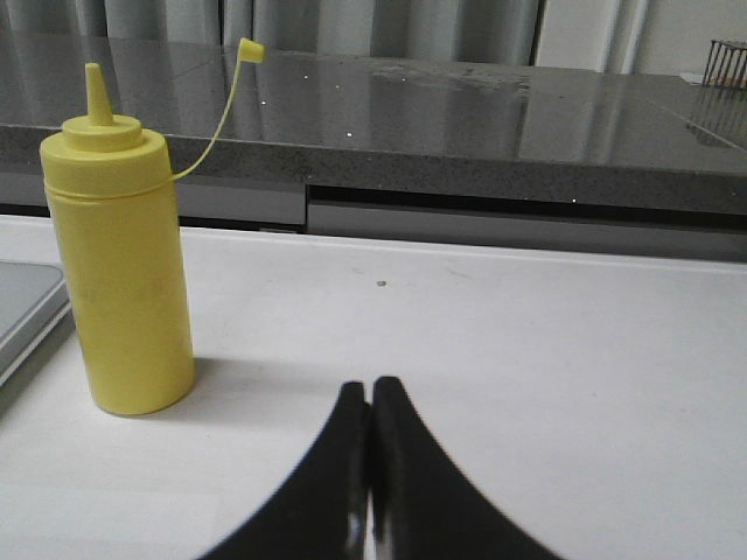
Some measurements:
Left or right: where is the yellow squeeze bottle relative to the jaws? left
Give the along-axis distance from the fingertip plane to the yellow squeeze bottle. 181 mm
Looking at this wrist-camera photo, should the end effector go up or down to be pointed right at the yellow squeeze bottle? up
